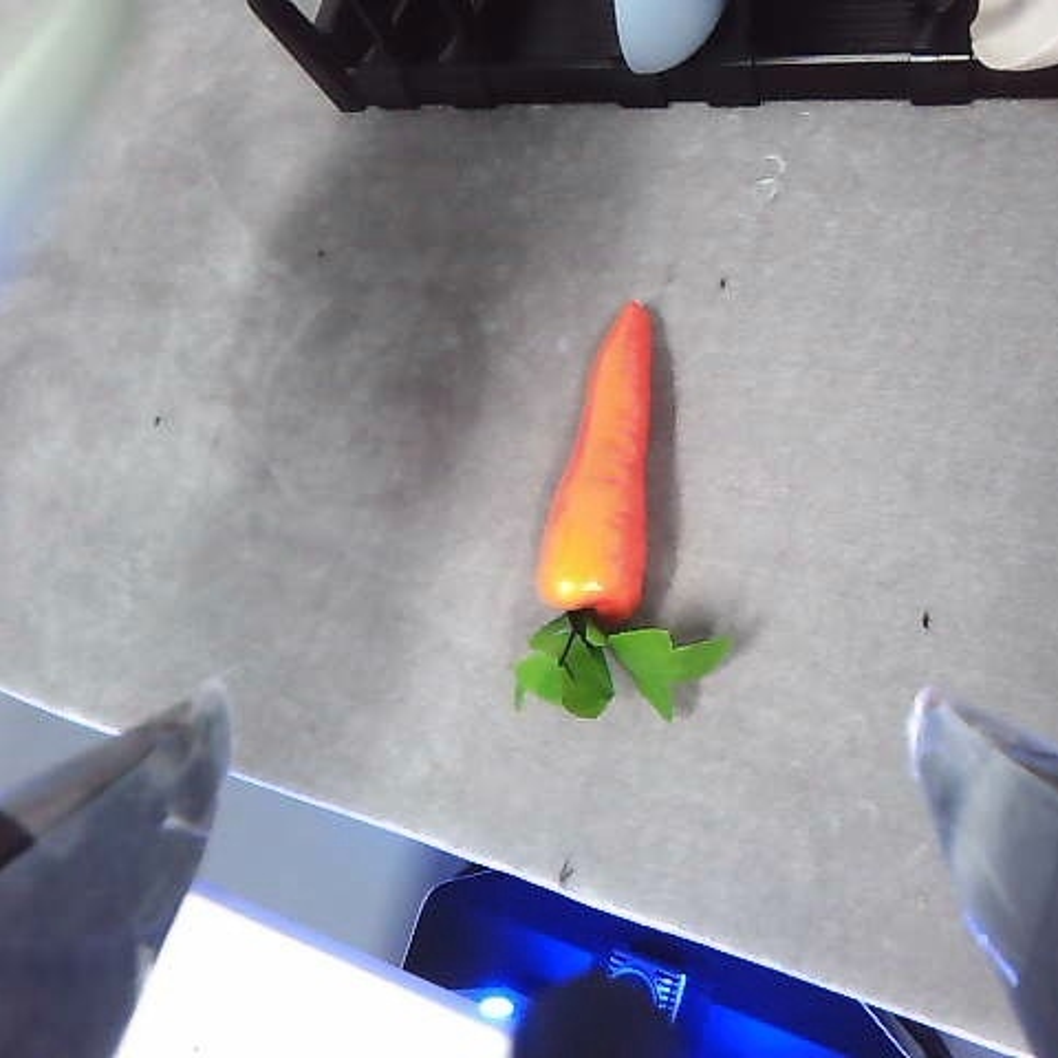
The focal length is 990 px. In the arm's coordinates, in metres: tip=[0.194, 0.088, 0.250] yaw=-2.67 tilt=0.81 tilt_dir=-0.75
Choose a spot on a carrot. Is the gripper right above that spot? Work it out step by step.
Carrot: pixel (605, 472)
Going straight down, the gripper lands at: (806, 843)
Offset right in the picture: about -0.062 m
Offset up in the picture: about 0.135 m
Picture right, in the arm's axes = (cos(yaw), sin(yaw)) = (cos(-2.67), sin(-2.67)) = (-0.891, -0.454)
Picture up, in the arm's axes = (-sin(yaw), cos(yaw)) = (0.454, -0.891)
Move = offset right * picture right + offset up * picture up = -0.062 * (-0.891, -0.454) + 0.135 * (0.454, -0.891) = (0.117, -0.092) m
Goal = tip + move = (0.194, 0.088) + (0.117, -0.092) = (0.311, -0.004) m
Length of the move = sqrt(0.117^2 + (-0.092)^2) = 0.149 m
Lined up (within 0.02 m)? 0.149 >= 0.02, so no
